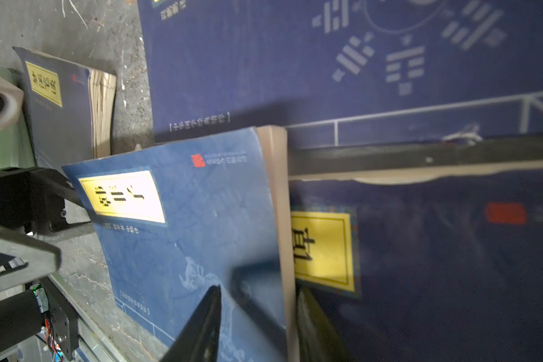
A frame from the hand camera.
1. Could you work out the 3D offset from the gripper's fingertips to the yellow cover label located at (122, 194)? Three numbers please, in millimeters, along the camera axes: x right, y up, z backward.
(-84, 41, -37)
